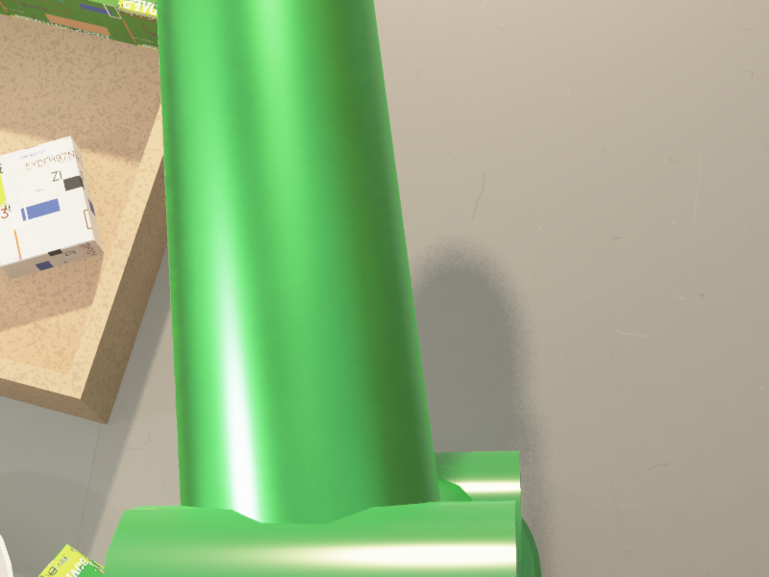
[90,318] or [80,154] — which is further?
[80,154]

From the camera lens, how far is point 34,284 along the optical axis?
1230 millimetres

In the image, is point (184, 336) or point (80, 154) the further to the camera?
point (80, 154)

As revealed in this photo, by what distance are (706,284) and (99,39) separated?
0.47 m

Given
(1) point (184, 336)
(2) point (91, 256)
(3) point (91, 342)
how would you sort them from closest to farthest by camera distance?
(1) point (184, 336) < (3) point (91, 342) < (2) point (91, 256)

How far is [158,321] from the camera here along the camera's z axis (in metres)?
1.22

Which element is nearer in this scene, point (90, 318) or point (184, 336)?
point (184, 336)

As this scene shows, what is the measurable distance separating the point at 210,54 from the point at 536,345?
654 mm

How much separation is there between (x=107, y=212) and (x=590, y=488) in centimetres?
39.1

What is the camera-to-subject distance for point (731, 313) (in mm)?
1186

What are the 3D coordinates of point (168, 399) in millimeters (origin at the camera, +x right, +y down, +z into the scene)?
(-148, 76, 1200)

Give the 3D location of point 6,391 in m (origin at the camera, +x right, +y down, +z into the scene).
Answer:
(-0.256, 0.070, 1.186)

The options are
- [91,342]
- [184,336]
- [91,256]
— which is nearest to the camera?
[184,336]

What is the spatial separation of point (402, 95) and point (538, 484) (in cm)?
29.7

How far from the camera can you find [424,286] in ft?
3.97

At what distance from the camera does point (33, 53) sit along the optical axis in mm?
1284

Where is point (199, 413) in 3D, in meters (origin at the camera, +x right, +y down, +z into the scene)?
(-0.054, 0.036, 0.507)

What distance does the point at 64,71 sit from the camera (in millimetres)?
1277

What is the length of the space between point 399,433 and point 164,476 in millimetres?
705

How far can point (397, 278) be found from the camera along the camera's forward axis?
537mm

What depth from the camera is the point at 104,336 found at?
1.14m

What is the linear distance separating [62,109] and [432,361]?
1.082ft

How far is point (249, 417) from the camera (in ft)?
1.62
